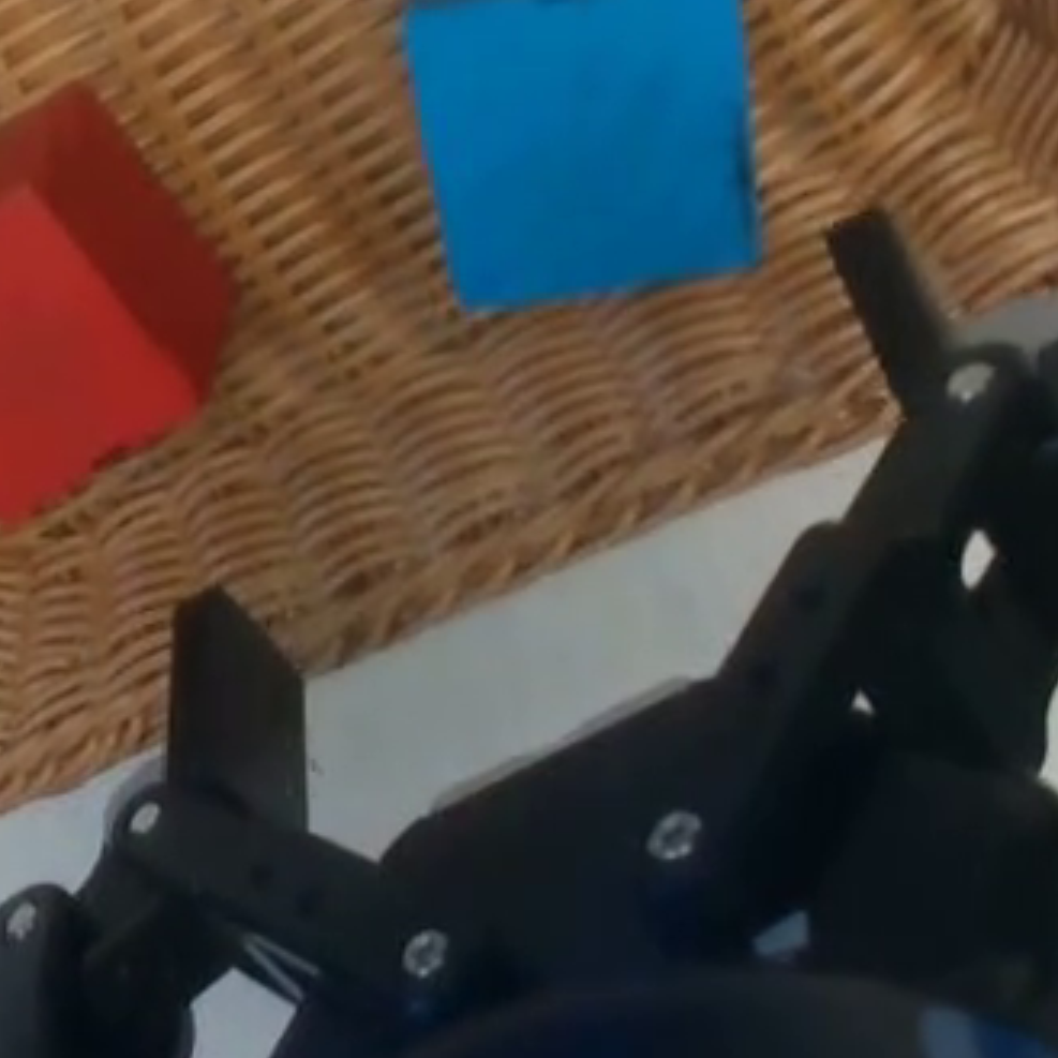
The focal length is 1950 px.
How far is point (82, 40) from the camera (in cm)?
35.8
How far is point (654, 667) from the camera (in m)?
0.441
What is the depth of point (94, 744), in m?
0.393
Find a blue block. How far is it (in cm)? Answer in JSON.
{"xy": [570, 33], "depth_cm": 29.2}
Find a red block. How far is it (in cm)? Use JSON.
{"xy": [33, 310], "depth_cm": 33.3}
